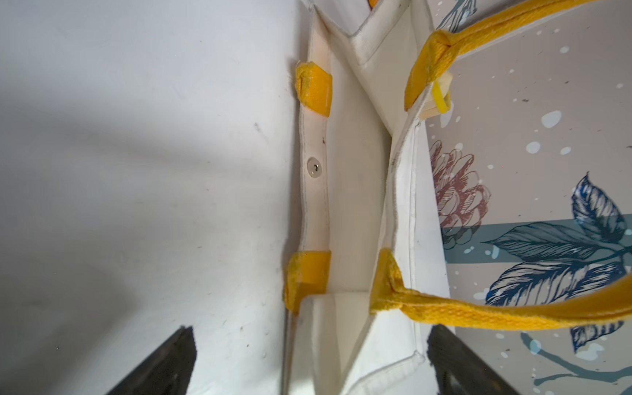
Could you check if the spot at (53, 17) is closer to the camera than 4 centimetres? Yes or no?
no

camera to the spot at (128, 10) distance pls
Answer in a sentence.
Seen from the camera, the spot at (128, 10) lies at a depth of 11.6 centimetres.

Estimate the camera's range to the spot at (136, 107). Answer in a sentence.
The range from the camera to the spot at (136, 107) is 11.4 centimetres.

Would you say the spot at (126, 337) is behind the spot at (151, 94), depth-wise, from the camera's view? Yes or no?
no

whats closer to the camera the spot at (19, 183) or the spot at (135, 335)
Answer in a sentence.
Between the spot at (19, 183) and the spot at (135, 335), the one more in the foreground is the spot at (19, 183).

distance from the spot at (135, 335) to the spot at (128, 10)? Answer in a sentence.
A straight line from the spot at (135, 335) to the spot at (128, 10) would be 14.1 centimetres long.

